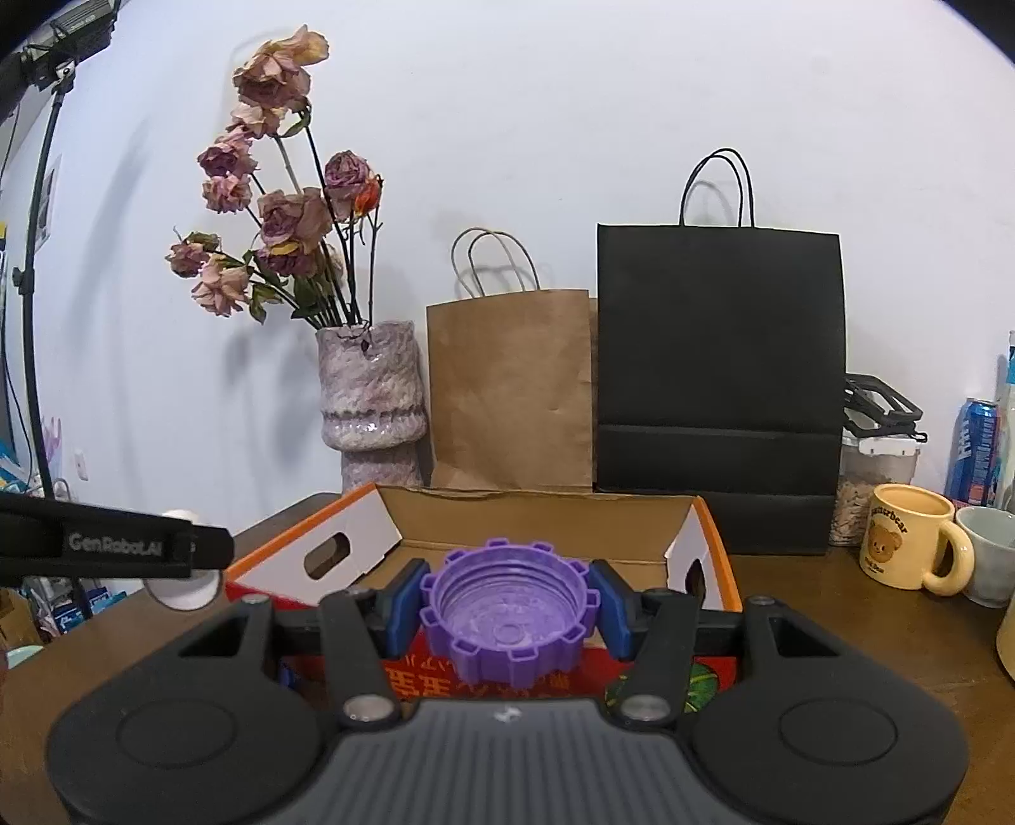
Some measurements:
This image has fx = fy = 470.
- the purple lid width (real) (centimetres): 4.5
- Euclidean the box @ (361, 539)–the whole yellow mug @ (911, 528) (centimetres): 52.0
